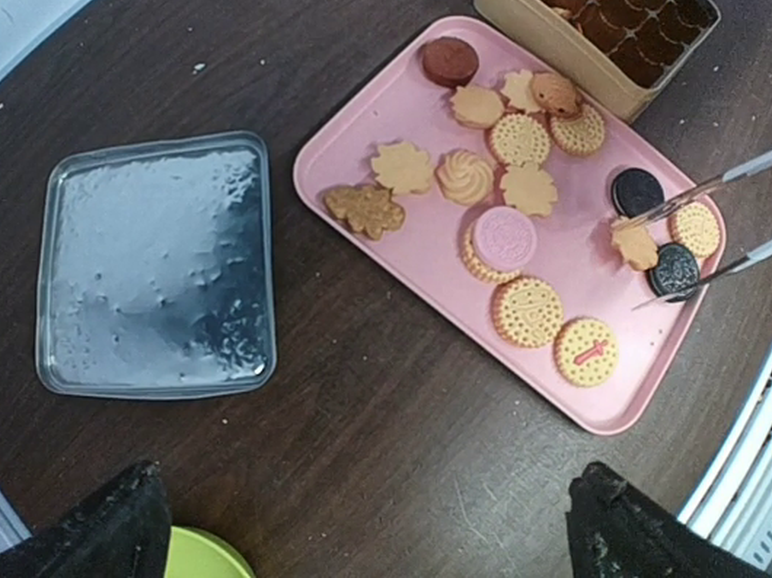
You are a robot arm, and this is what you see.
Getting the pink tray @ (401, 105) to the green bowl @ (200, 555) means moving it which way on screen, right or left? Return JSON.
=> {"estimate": "left"}
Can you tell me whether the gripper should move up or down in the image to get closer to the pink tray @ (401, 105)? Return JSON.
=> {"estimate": "up"}
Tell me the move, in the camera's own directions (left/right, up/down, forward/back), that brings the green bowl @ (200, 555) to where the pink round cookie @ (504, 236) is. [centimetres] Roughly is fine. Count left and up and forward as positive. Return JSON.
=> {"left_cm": -20, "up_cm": 21, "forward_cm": 6}
